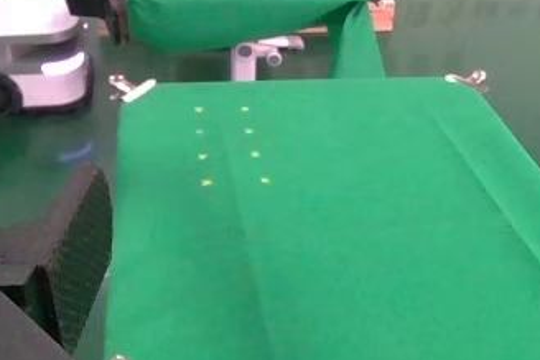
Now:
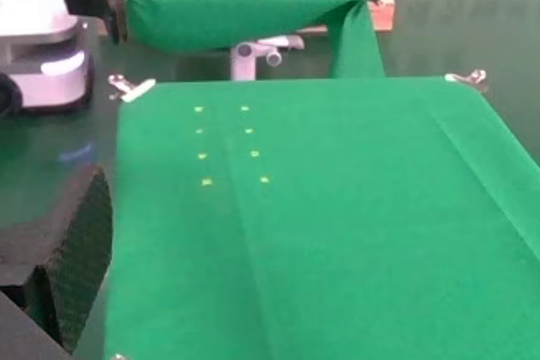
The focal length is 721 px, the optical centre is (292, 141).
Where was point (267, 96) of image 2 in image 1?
[268, 96]
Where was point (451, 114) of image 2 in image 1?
[452, 114]
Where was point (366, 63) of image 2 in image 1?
[366, 63]
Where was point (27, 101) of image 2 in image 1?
[27, 101]
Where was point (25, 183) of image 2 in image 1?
[25, 183]
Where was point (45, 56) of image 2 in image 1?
[45, 56]
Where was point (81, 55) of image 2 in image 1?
[82, 55]
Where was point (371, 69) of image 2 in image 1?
[371, 70]
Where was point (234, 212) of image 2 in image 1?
[235, 213]
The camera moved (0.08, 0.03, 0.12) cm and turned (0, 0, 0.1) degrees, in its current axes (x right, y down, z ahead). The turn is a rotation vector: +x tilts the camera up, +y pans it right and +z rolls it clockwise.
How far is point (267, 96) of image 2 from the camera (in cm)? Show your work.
In image 1: (268, 96)
Lens distortion: small
Without the rotation = (268, 96) rotated by (0, 0, -0.1) degrees = (268, 96)
Parallax in x = 268 − 267 = 1 px, too small to triangulate
Estimated depth ≈ 111.3 cm
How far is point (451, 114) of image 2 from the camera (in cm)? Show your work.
In image 1: (452, 114)
Lens distortion: small
Without the rotation = (452, 114) rotated by (0, 0, -0.1) degrees = (452, 114)
Parallax in x = 452 − 451 = 1 px, too small to triangulate
Estimated depth ≈ 107.0 cm
